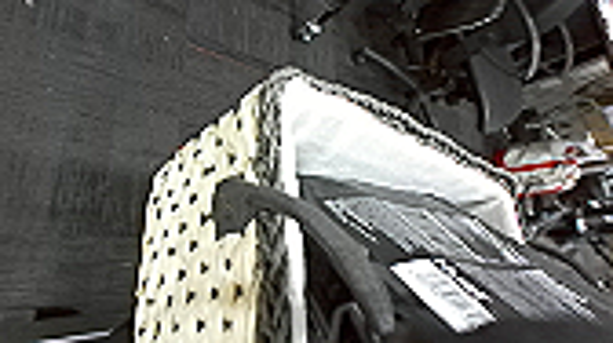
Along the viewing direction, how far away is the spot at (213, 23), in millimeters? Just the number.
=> 1044
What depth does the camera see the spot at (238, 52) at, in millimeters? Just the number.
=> 1083
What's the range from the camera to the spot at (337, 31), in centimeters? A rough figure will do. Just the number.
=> 146
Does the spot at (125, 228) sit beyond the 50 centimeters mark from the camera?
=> yep
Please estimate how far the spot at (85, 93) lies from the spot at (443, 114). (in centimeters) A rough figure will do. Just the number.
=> 179
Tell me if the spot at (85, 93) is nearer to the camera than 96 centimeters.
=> yep
